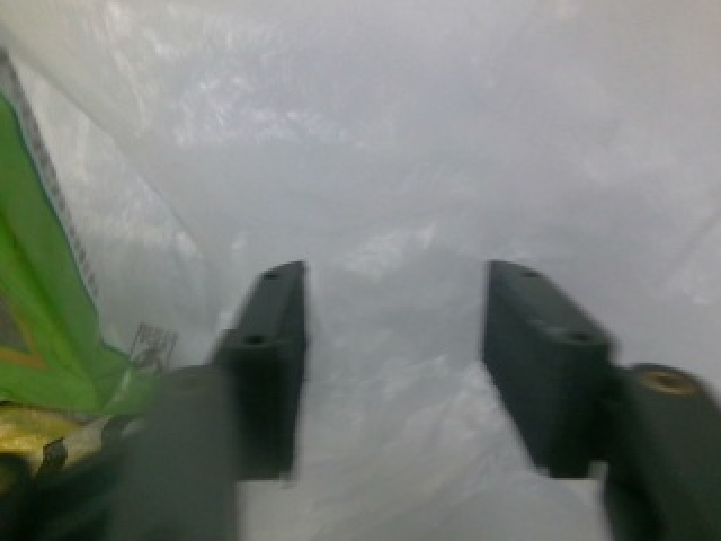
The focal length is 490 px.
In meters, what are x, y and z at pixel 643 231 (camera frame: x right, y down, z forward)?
(0.087, -0.012, 0.152)

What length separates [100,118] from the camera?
0.169 metres

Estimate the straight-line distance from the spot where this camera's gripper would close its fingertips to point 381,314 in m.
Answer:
0.052

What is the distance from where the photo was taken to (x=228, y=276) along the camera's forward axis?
17.1 centimetres

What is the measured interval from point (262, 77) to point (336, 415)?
120 millimetres

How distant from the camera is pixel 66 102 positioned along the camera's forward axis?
17.0 cm

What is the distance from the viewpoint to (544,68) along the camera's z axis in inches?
6.78

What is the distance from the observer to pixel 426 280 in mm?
164

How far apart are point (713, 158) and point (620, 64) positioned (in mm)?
45

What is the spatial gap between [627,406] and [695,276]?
0.106m

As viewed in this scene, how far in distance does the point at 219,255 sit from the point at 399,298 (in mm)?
65

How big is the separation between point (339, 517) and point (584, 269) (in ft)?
0.351

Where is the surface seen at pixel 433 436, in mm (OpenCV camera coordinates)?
(22, 50, 147)

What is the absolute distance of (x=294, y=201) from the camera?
0.169 m

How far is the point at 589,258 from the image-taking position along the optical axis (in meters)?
0.154

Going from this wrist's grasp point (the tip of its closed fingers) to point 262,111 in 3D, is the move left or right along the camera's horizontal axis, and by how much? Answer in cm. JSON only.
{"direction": "left", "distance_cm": 4.1}

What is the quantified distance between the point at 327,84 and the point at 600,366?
0.137 metres

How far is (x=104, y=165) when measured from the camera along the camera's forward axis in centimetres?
16.9

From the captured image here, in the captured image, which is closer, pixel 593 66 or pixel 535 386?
pixel 535 386

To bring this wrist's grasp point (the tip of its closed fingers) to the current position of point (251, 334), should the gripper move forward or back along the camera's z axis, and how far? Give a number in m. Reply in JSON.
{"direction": "back", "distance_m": 0.034}

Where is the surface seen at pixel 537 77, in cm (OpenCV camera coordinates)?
(6.2, -6.8, 17.2)

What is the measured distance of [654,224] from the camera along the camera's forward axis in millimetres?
151

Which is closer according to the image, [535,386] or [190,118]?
[535,386]

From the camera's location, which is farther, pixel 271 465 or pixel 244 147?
pixel 244 147

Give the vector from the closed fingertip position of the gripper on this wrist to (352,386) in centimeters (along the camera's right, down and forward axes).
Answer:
(-1.0, 3.2, 4.9)
